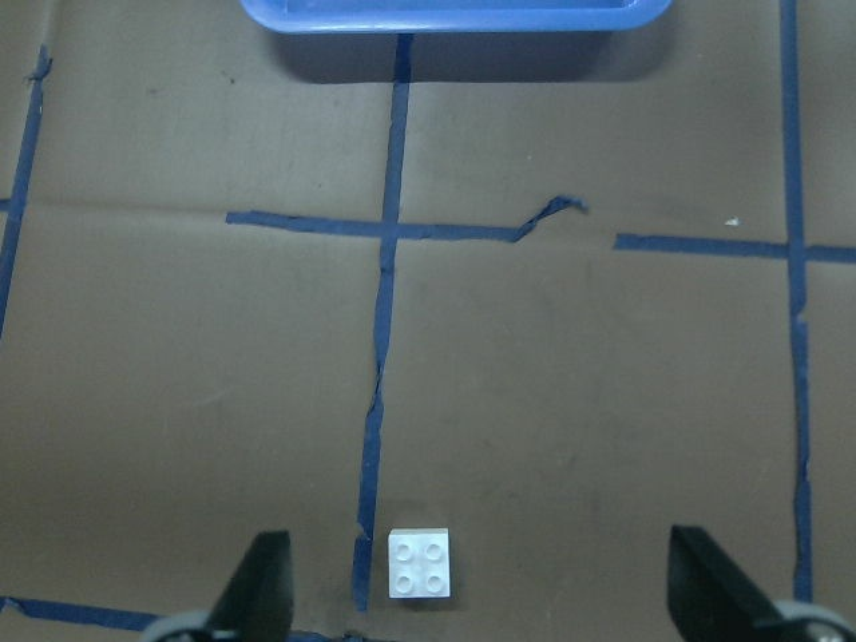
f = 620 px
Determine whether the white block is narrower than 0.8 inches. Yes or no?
no
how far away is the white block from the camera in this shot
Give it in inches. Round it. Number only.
13
